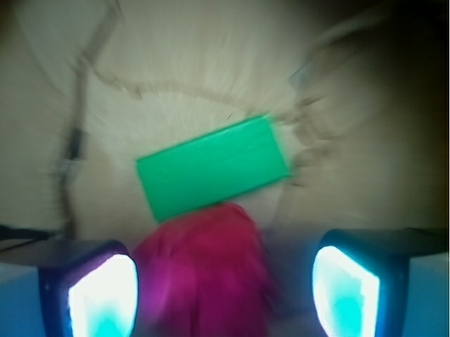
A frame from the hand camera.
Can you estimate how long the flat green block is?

62 millimetres.

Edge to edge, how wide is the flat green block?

29 millimetres.

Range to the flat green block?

99 millimetres.

